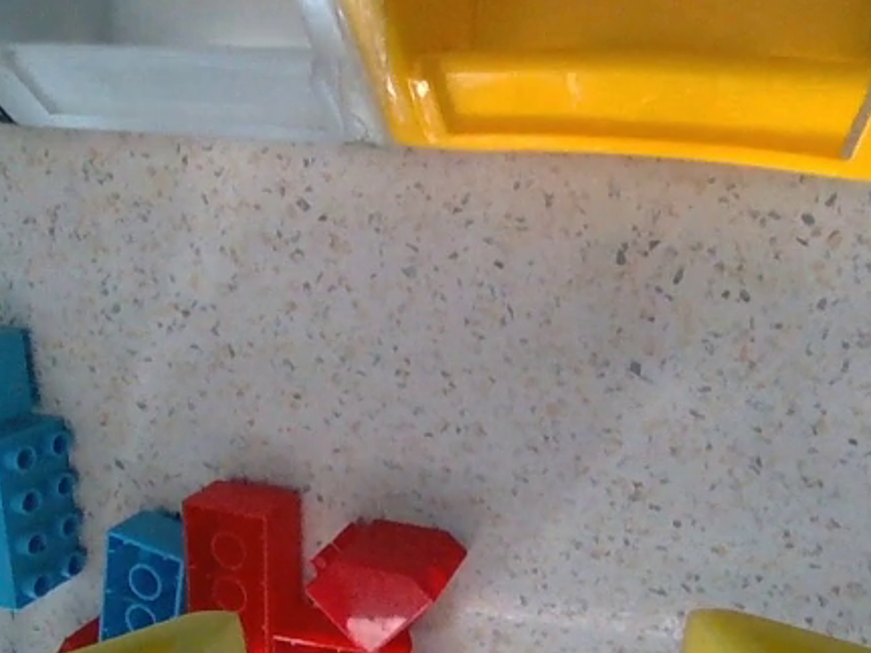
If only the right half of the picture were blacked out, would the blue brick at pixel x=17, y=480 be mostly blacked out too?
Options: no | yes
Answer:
no
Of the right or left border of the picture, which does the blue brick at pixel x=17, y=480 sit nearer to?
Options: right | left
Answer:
left
